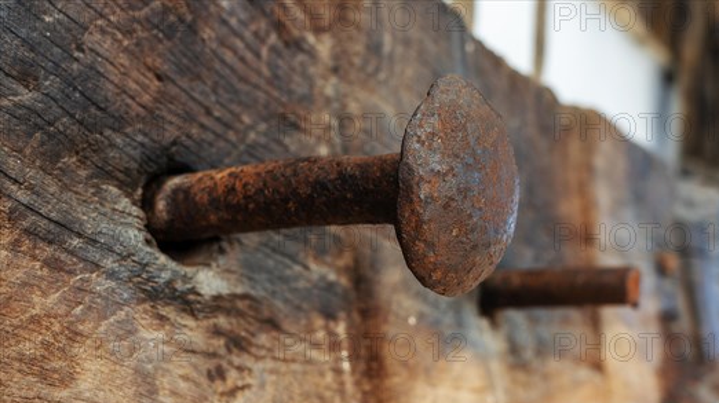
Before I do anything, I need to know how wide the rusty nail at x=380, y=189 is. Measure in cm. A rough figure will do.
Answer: 3
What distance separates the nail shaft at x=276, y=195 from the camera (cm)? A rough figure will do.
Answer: 20
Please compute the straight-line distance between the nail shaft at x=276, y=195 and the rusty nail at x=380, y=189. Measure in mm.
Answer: 19
